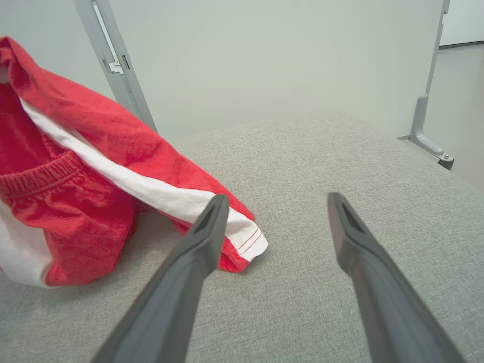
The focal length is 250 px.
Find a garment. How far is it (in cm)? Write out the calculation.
Position in the image: (47, 167)
Endpoints: (5, 273), (131, 113)
Apparent span = sqrt((131 - 5)^2 + (273 - 113)^2) = 204 px
True span: about 15.5 cm
Depth = focal length * true span / apparent span = 250 * 15.5 / 204 = 19.0 cm
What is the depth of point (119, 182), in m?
0.20
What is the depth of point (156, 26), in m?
0.65
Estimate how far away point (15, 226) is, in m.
0.17
